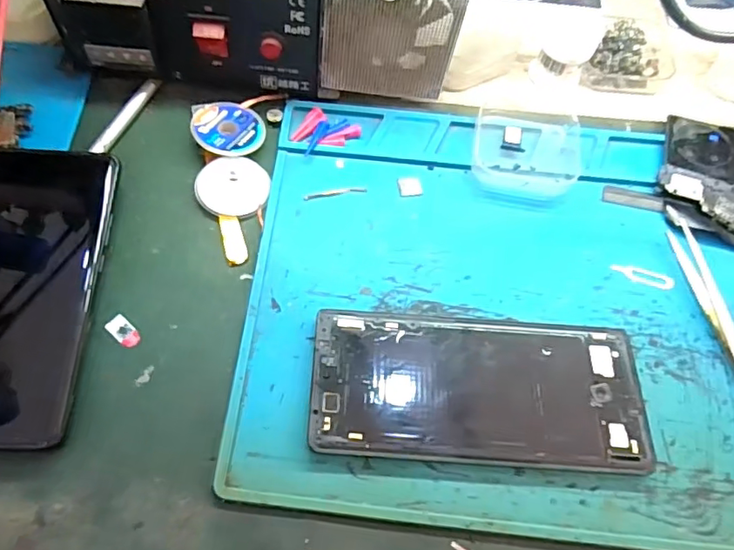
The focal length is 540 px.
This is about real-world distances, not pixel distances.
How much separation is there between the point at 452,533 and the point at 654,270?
18.8cm

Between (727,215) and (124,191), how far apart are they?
0.360 m

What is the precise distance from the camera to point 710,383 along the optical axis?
29.6 centimetres

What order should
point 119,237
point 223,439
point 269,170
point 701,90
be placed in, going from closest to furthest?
point 223,439, point 119,237, point 269,170, point 701,90

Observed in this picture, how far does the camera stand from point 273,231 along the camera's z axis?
0.315 metres

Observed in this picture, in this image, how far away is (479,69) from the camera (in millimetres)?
387

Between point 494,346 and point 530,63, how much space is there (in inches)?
8.77

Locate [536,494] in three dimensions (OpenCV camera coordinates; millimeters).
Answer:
(79, 103, 262)

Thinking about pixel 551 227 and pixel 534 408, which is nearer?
pixel 534 408

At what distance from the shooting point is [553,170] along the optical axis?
34.9 centimetres

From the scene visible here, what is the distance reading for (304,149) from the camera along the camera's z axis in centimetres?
34.3

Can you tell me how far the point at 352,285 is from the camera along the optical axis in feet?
0.997

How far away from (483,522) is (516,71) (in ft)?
0.980

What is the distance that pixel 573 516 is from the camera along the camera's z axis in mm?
260

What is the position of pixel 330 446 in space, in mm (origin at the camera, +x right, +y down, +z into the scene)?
(-18, 80, 256)

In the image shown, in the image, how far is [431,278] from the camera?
31.1 cm

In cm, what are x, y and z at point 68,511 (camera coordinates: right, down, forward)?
(-13.7, 10.9, 24.1)

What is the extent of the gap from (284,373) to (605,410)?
0.160 metres

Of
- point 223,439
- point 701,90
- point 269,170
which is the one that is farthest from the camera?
point 701,90

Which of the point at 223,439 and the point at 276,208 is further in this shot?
the point at 276,208

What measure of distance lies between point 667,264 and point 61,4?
0.379m

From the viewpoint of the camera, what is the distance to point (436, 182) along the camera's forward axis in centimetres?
34.1

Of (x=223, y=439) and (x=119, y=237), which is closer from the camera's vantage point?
(x=223, y=439)
